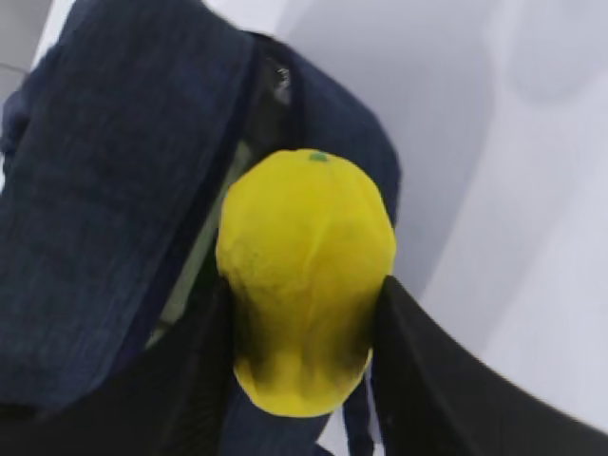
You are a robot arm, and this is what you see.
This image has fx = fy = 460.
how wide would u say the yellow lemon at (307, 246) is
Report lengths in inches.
1.5
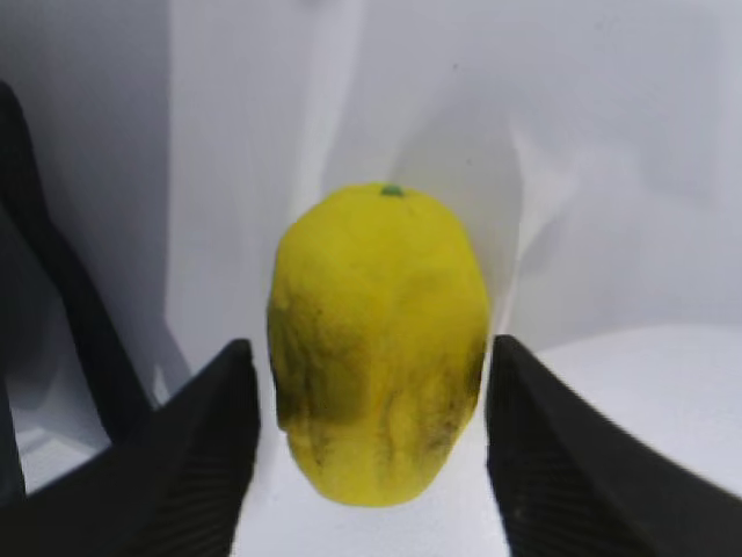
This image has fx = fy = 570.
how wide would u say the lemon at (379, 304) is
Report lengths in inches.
1.8
